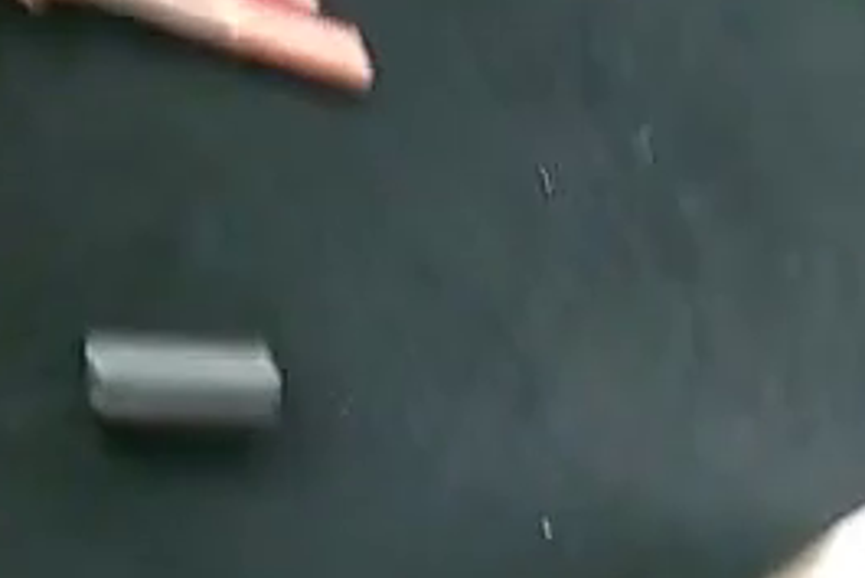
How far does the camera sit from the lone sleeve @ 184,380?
approx. 29.2 cm
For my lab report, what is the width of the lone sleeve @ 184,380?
approx. 1.8 cm
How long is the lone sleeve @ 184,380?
approx. 3.9 cm
